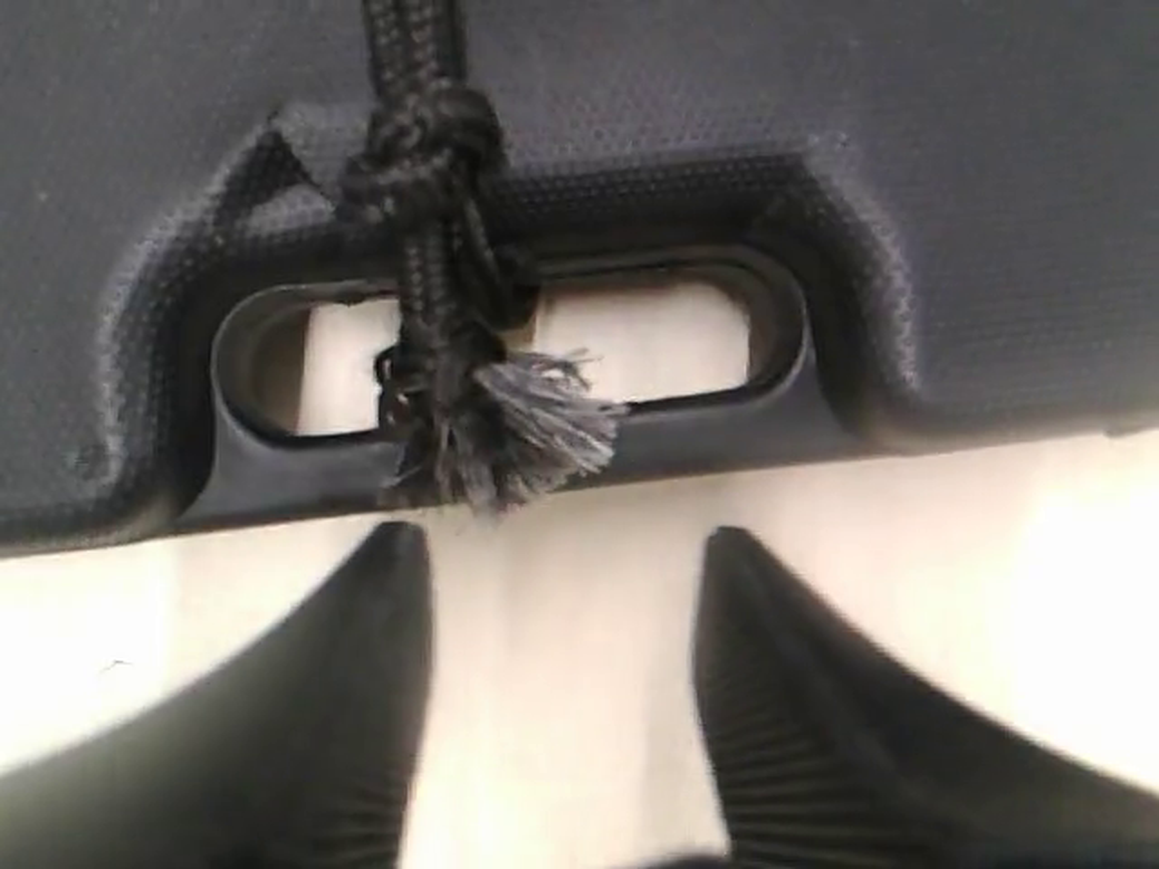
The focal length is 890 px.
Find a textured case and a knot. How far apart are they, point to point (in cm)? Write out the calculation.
Textured case: pixel (931, 172), depth ≈ 12.9 cm
Knot: pixel (428, 143), depth ≈ 11.9 cm
Gap in the image plane ≈ 7.1 cm
Depth gap = 12.9 - 11.9 = 1.0 cm
Total distance = √(gap in the image plane² + depth gap²) = √(7.1² + 1.0²) = 7.2 cm
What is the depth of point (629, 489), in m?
0.187
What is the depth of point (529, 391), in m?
0.122
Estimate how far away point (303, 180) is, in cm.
12.3
